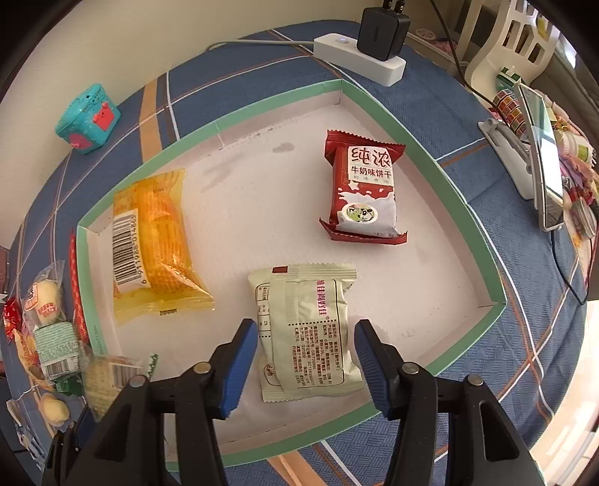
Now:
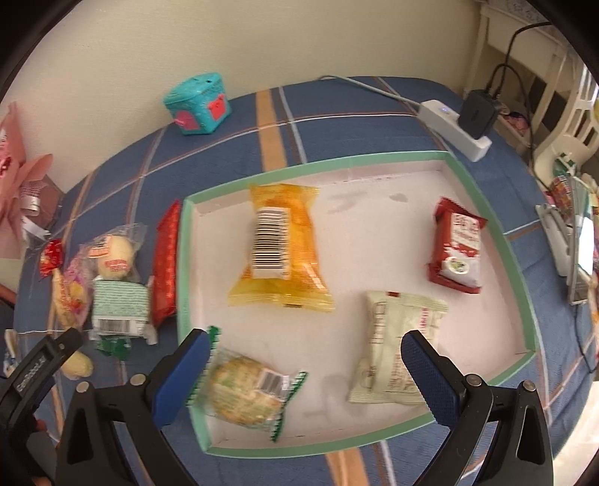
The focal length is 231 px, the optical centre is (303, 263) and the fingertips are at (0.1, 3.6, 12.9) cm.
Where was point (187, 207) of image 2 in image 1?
[80, 233]
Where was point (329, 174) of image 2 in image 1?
[200, 147]
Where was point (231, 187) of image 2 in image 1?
[108, 200]
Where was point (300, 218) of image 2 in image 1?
[153, 214]
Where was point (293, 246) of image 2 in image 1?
[147, 249]
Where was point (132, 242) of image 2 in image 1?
[55, 281]
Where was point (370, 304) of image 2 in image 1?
[252, 289]
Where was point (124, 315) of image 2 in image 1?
[61, 355]
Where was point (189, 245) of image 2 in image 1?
[89, 271]
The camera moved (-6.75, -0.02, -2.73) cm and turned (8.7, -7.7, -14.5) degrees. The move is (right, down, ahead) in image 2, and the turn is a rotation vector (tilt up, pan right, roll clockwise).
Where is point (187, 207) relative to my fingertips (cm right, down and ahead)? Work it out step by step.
In image 1: (80, 233)
Lens distortion: too large to triangulate
Estimated depth ≈ 20.0 cm
Right of the camera ≈ -11.3 cm
Down from the camera ≈ -5.5 cm
Offset = (right, down, depth) − fingertips = (-11.3, -5.5, 20.0) − (0.1, 3.6, 12.9) = (-11.4, -9.1, 7.1) cm
Is that point where the fingertips would close? no
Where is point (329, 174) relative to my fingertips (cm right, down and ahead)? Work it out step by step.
In image 1: (200, 147)
Lens distortion: too large to triangulate
Estimated depth ≈ 21.5 cm
Right of the camera ≈ 2.6 cm
Down from the camera ≈ -8.8 cm
Offset = (right, down, depth) − fingertips = (2.6, -8.8, 21.5) − (0.1, 3.6, 12.9) = (2.5, -12.4, 8.6) cm
Is that point where the fingertips would close? no
